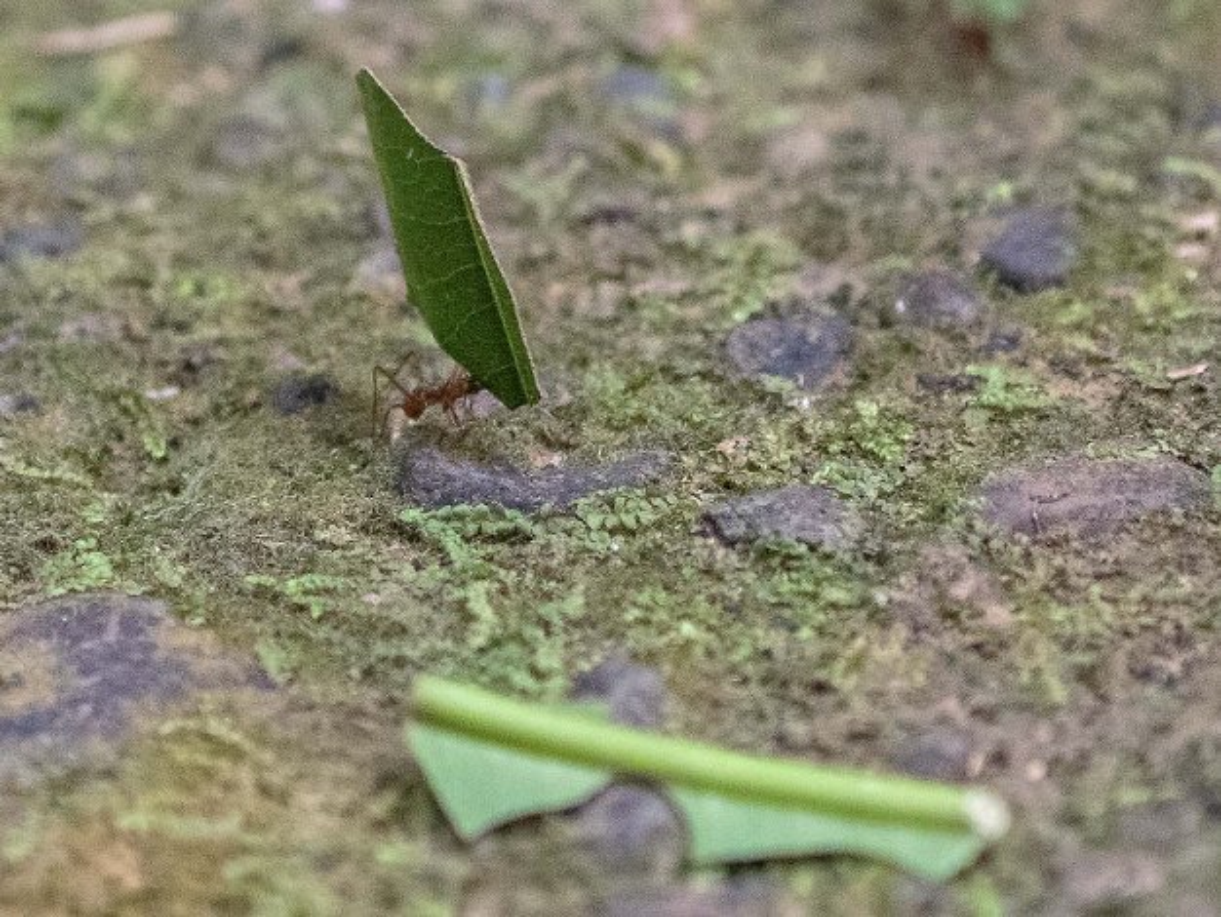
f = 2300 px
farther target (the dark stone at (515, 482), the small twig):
small twig
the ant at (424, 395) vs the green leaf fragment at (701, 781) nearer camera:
green leaf fragment
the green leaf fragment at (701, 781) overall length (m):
0.03
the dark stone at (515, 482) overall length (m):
0.02
